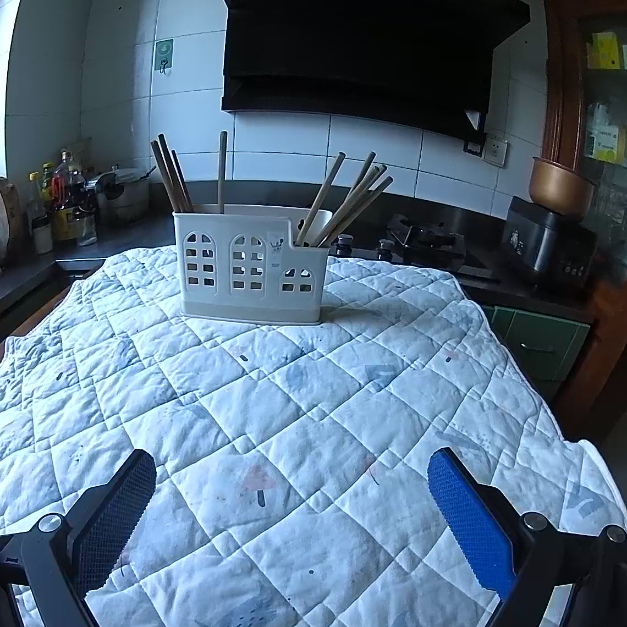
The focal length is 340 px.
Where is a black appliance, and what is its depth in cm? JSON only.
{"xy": [548, 247], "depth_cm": 68.9}
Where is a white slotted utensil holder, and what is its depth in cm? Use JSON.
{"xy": [240, 262], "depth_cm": 39.6}
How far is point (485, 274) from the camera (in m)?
0.78
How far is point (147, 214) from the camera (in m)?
1.05
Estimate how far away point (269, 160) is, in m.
1.04
